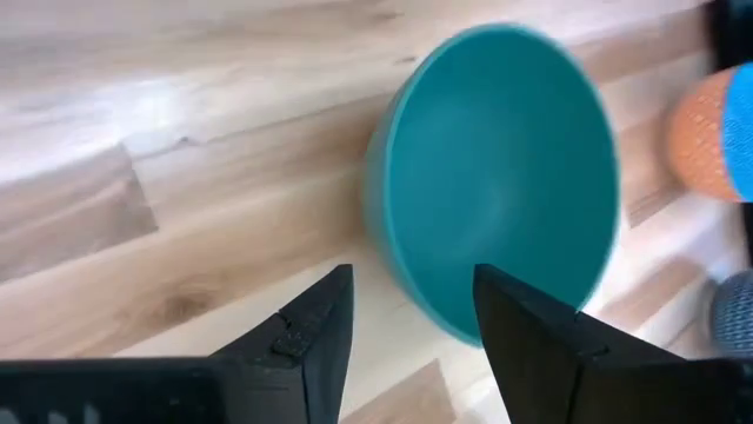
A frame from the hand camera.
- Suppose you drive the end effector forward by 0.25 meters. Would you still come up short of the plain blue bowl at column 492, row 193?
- no
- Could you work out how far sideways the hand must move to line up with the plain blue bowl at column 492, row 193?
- right 0.07 meters
